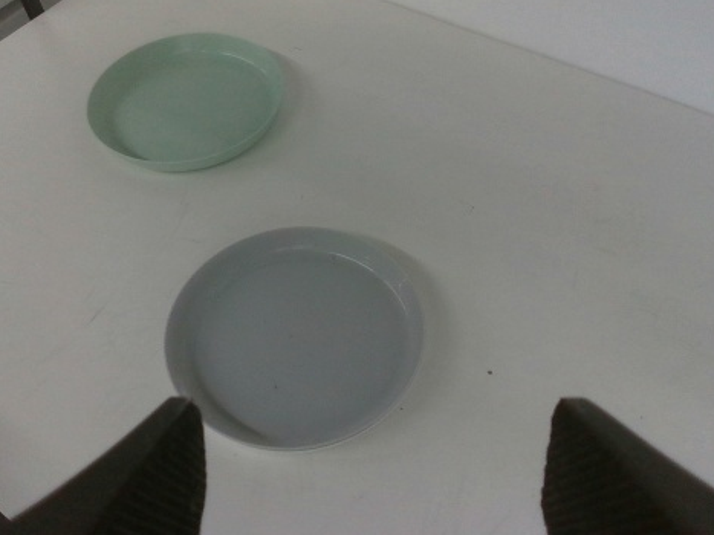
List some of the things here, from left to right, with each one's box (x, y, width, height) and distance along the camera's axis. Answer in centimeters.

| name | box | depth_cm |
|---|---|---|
| green plate | [87, 34, 196, 137] | 66.7 |
| gray plate | [165, 228, 257, 221] | 50.1 |

